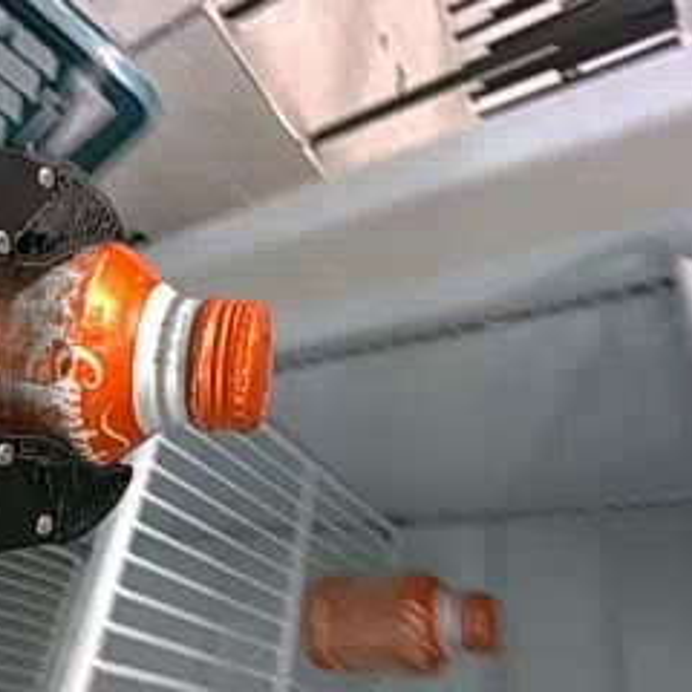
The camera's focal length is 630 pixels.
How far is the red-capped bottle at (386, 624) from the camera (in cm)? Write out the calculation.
Actual size ≈ 13.1 cm
Opposite edges: (304, 624), (500, 624)
Apparent size = 500 - 304 = 196 px
Distance = focal length · actual size / apparent size = 630 · 13.1 / 196 = 42.1 cm
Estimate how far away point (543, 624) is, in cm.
52.6
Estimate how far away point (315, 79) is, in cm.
129.4
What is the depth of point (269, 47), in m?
1.145
